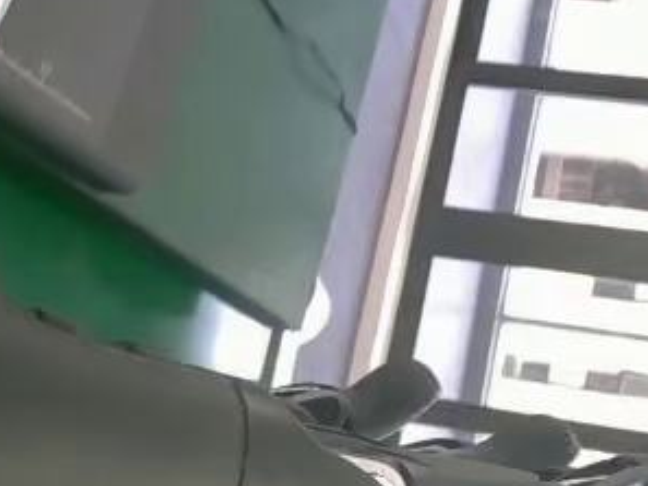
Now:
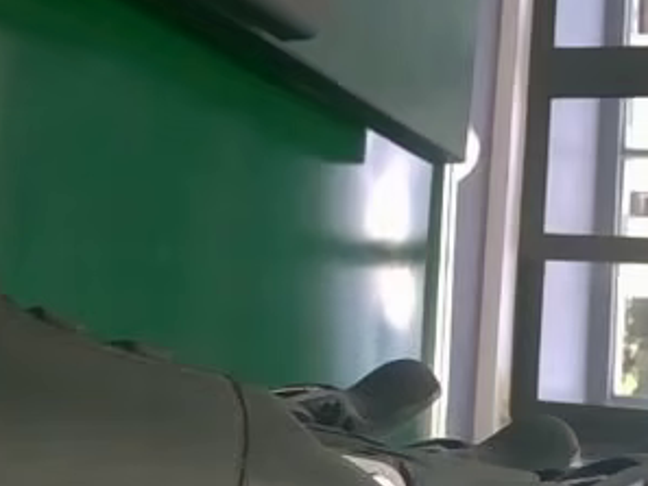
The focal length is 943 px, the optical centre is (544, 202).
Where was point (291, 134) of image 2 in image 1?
[116, 279]
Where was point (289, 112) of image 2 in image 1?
[106, 260]
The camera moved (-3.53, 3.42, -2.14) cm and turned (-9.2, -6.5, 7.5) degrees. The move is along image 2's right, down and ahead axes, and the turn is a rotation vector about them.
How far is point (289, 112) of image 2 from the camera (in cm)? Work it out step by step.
Match in image 1: (106, 260)
Lens distortion: small
Without the rotation = (106, 260) rotated by (9.2, 6.5, -7.5) degrees = (231, 157)
Shift in x = 231 − 289 = -58 px
Pixels from centre = 231 − 544 = -313 px
Depth = (focal length × move right − pixels from centre × move ahead) / shift = (943 × (-3.53) − (-313) × (-2.14)) / (-58) = (-3328.79 − 669.82) / (-58) = -3998.61 / (-58) = 68.9 cm
